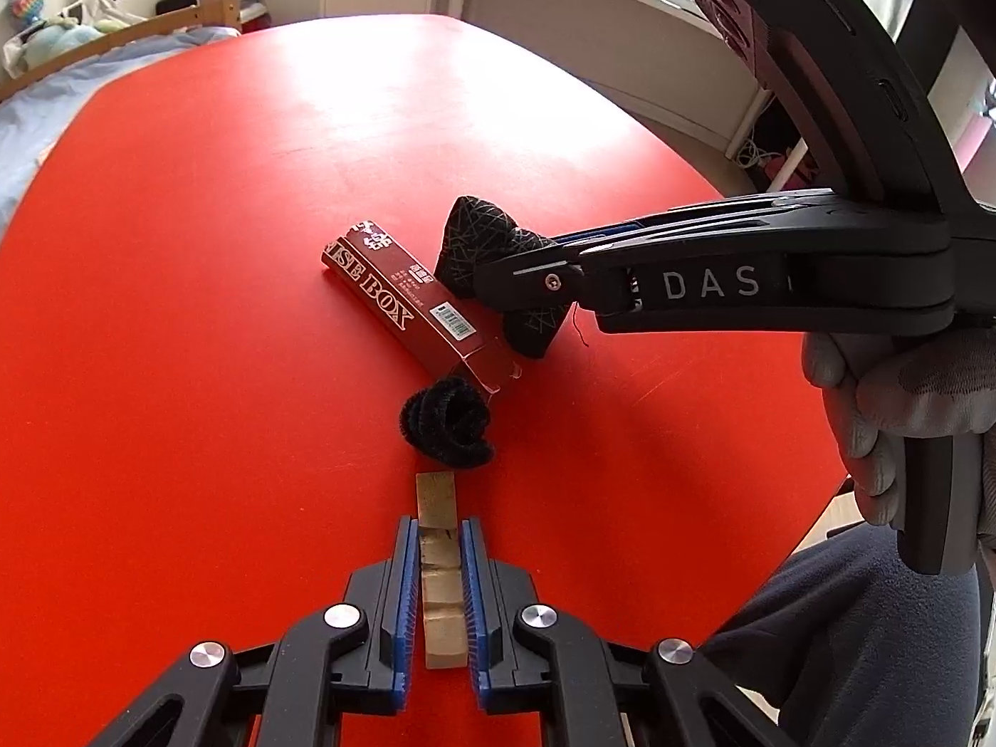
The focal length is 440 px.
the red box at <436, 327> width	1.0 inches
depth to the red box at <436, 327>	5.7 inches
